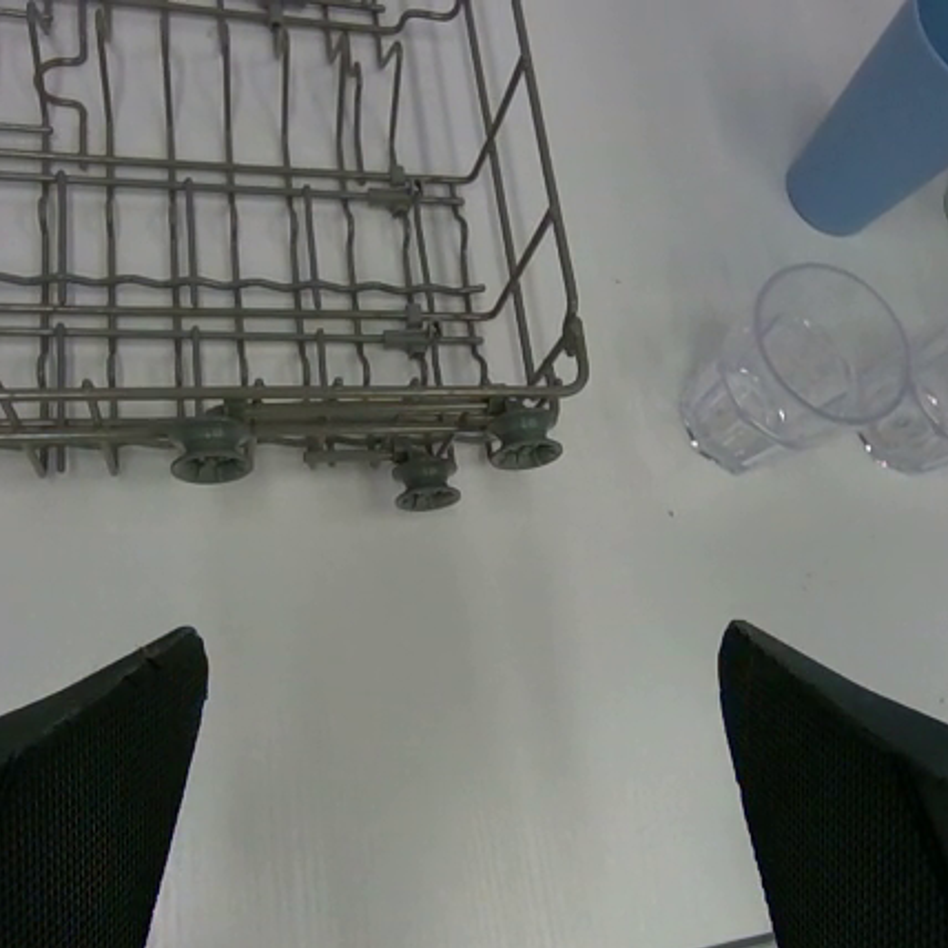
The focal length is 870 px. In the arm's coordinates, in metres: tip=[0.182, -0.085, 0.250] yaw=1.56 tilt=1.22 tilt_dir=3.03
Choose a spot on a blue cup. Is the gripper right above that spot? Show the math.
Blue cup: at (878, 127)
Where the gripper would land: (316, 755)
Error right in the picture ≈ 0.272 m
Error up in the picture ≈ 0.323 m
Picture right, in the arm's axes = (cos(yaw), sin(yaw)) = (cos(1.56), sin(1.56)) = (0.011, 1.000)
Picture up, in the arm's axes = (-sin(yaw), cos(yaw)) = (-1.000, 0.011)
Move = error right * picture right + error up * picture up = 0.272 * (0.011, 1.000) + 0.323 * (-1.000, 0.011) = (-0.320, 0.276) m
Target = tip + move = (0.182, -0.085) + (-0.320, 0.276) = (-0.138, 0.191) m
Length of the move = sqrt((-0.320)^2 + 0.276^2) = 0.423 m
Lined up (within 0.02 m)? 0.423 >= 0.02, so no
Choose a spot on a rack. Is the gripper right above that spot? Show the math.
Rack: at (65, 233)
Where the gripper would land: (316, 755)
Error right in the picture ≈ -0.132 m
Error up in the picture ≈ 0.237 m
Picture right, in the arm's axes = (cos(yaw), sin(yaw)) = (cos(1.56), sin(1.56)) = (0.011, 1.000)
Picture up, in the arm's axes = (-sin(yaw), cos(yaw)) = (-1.000, 0.011)
Move = error right * picture right + error up * picture up = -0.132 * (0.011, 1.000) + 0.237 * (-1.000, 0.011) = (-0.238, -0.129) m
Target = tip + move = (0.182, -0.085) + (-0.238, -0.129) = (-0.056, -0.214) m
Length of the move = sqrt((-0.238)^2 + (-0.129)^2) = 0.271 m
Lined up (within 0.02 m)? 0.271 >= 0.02, so no
